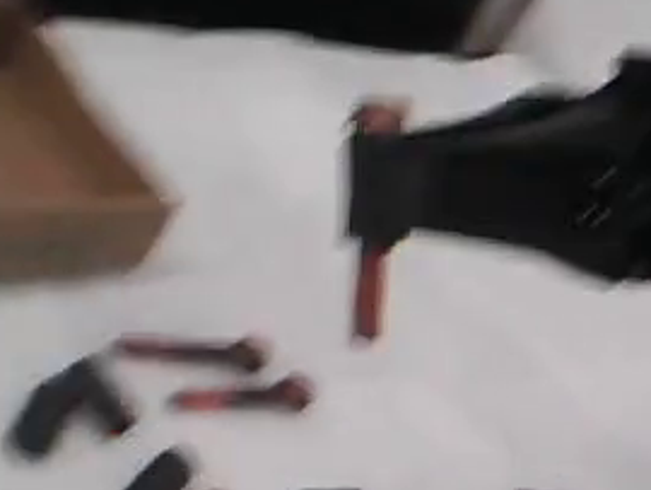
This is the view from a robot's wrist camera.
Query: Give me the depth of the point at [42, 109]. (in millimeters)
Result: 623 mm
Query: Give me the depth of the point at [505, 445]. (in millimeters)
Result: 639 mm
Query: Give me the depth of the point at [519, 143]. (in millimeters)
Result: 306 mm
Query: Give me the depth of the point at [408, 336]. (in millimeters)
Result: 661 mm
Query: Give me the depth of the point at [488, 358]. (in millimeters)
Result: 686 mm
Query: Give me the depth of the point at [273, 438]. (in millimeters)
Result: 555 mm
